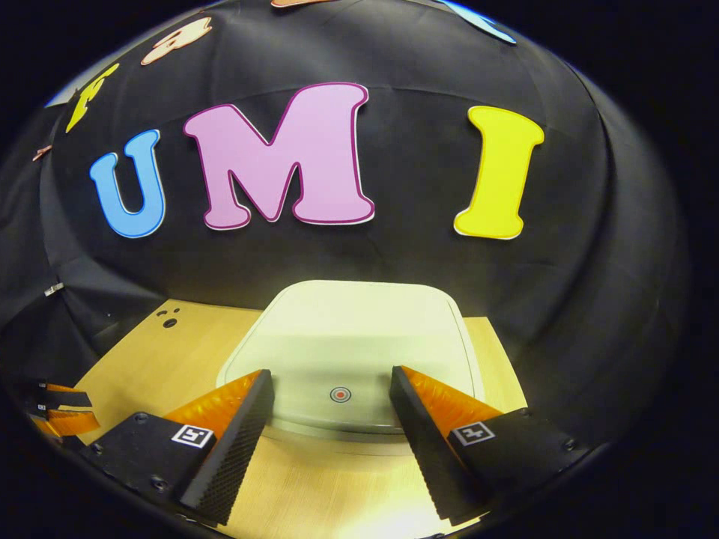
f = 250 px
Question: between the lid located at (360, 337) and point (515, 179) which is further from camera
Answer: Point (515, 179) is deeper.

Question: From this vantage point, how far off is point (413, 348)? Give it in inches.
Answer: About 7.1 inches from the camera.

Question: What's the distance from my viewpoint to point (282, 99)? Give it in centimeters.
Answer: It's 28.7 centimeters away.

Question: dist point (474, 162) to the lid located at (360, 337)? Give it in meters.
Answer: Around 0.368 meters, point to point.

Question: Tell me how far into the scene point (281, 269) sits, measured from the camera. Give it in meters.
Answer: About 0.518 meters.

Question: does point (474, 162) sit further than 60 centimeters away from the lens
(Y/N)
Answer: N

